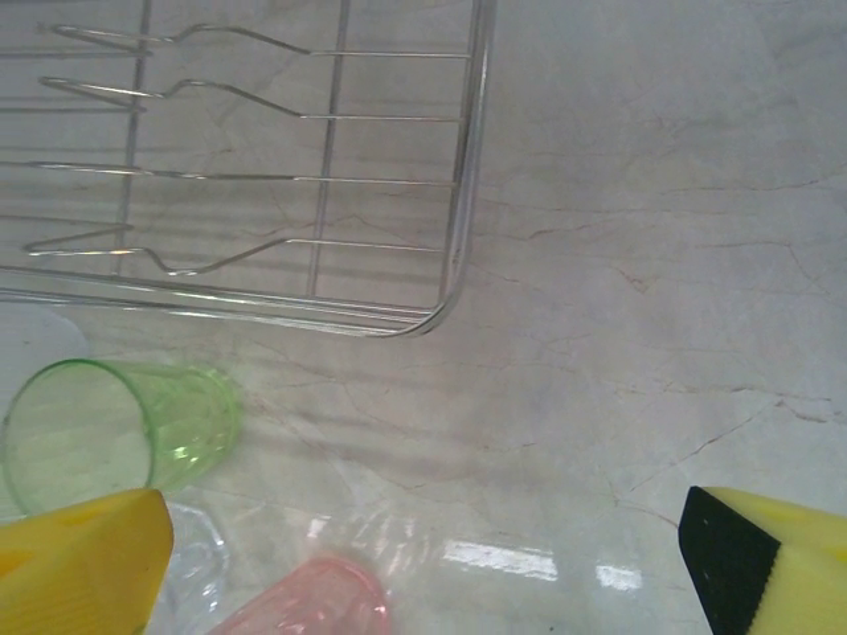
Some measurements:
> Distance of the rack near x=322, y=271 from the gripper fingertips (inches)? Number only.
7.7
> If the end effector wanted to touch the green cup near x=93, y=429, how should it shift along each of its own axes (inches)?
left: 6.4, down: 3.5 and forward: 5.4
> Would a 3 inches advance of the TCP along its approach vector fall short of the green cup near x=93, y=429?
Yes.
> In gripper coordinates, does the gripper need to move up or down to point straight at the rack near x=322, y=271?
down
